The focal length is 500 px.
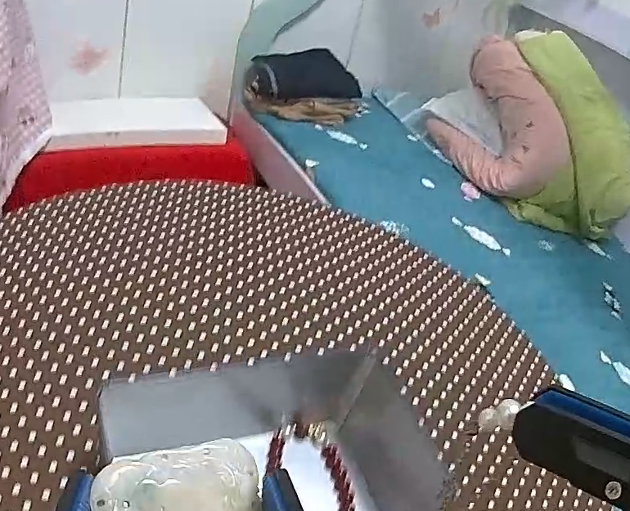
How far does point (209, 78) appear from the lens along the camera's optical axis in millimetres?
1674

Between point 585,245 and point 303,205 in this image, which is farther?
point 585,245

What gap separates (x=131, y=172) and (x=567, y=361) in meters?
1.190

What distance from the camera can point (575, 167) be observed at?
1.381 m

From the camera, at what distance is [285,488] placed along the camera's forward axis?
0.349 ft

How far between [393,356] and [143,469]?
11.23 inches

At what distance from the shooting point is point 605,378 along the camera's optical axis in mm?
954

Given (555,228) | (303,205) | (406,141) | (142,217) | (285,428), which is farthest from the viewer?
(406,141)

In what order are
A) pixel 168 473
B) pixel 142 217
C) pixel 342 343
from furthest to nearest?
pixel 142 217, pixel 342 343, pixel 168 473

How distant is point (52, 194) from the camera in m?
1.233

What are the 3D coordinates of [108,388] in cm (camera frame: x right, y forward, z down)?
(-8.8, 19.8, 5.6)

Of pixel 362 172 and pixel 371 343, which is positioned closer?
pixel 371 343

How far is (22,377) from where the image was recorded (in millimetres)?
262

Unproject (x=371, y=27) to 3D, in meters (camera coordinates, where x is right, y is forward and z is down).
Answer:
(0.253, 1.777, -0.861)

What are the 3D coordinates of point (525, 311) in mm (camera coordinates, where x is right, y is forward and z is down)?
(473, 1056, 100)

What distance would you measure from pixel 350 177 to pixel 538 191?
60.6 cm

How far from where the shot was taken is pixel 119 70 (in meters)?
1.506

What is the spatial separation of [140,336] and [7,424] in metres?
0.107

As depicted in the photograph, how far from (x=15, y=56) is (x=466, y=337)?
1.241 m

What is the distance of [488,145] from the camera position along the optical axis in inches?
60.68

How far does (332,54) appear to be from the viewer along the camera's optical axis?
1.639 metres

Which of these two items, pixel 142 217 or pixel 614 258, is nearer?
pixel 142 217

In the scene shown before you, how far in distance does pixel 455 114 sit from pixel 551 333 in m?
0.872
